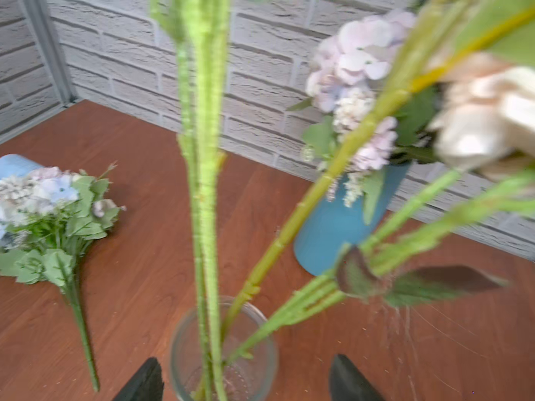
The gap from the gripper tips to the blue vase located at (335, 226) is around 11 in.
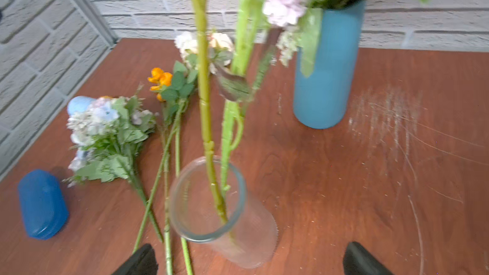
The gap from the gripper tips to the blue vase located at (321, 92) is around 11 in.
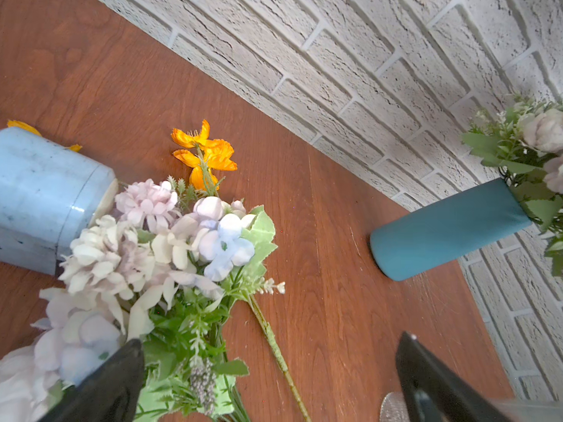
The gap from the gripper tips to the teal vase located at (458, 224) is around 16 in.
